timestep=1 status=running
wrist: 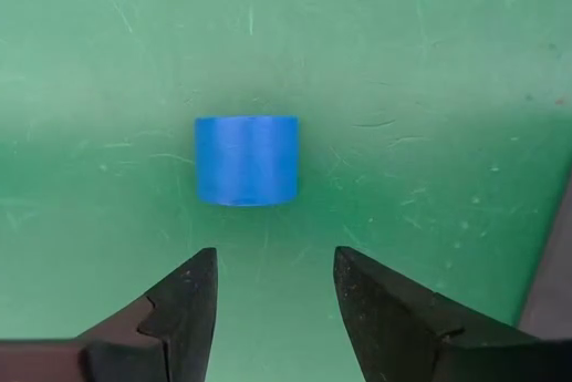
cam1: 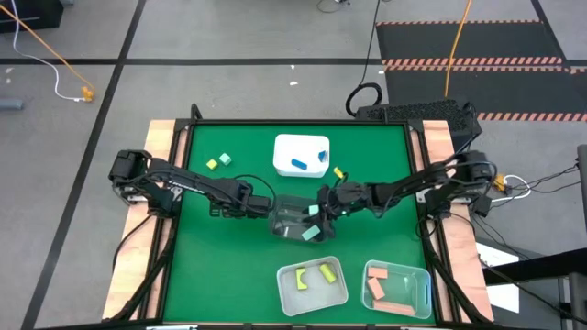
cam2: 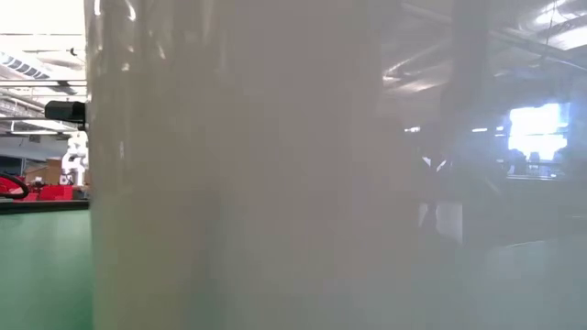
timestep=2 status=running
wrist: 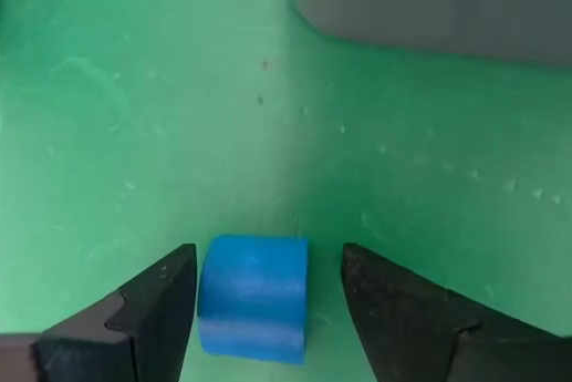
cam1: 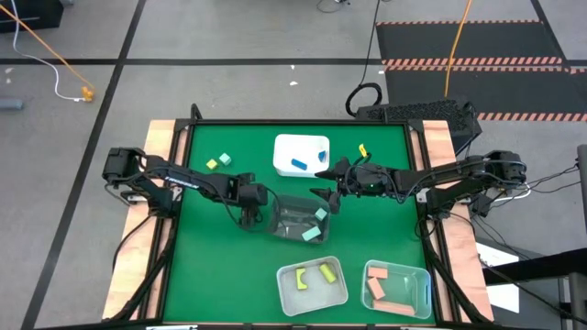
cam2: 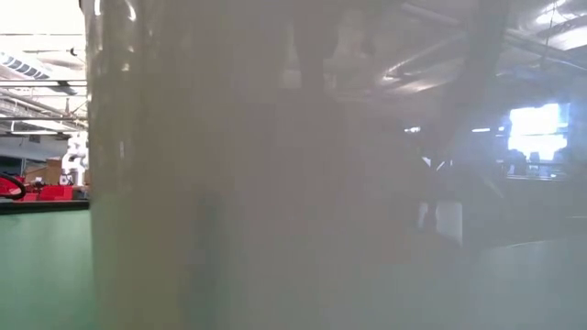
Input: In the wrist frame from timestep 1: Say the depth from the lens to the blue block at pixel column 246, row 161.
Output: 0.110 m
